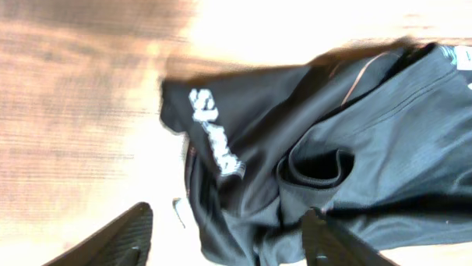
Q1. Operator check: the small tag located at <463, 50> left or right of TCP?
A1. right

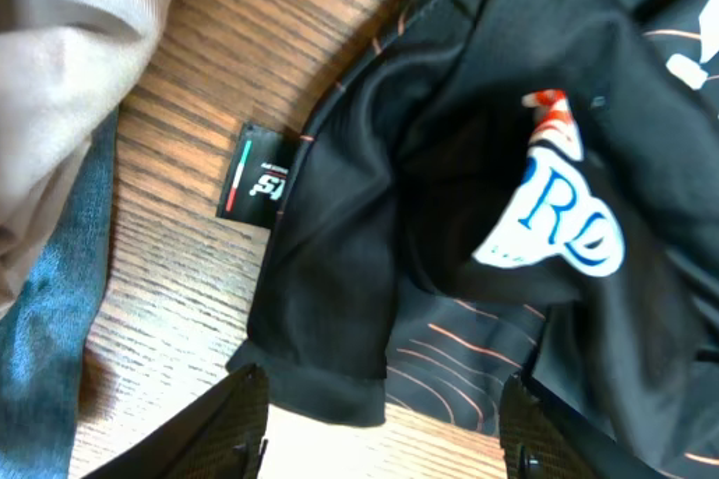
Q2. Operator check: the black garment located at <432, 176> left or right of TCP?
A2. right

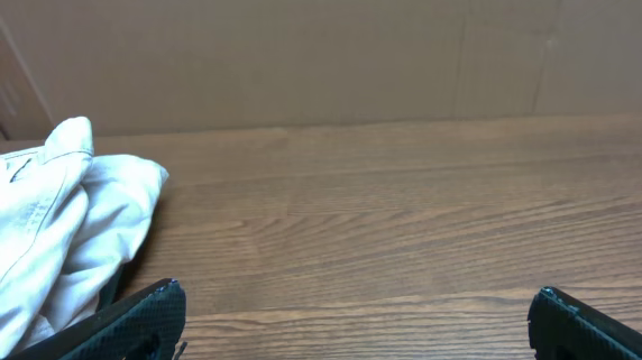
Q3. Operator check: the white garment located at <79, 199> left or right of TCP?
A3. left

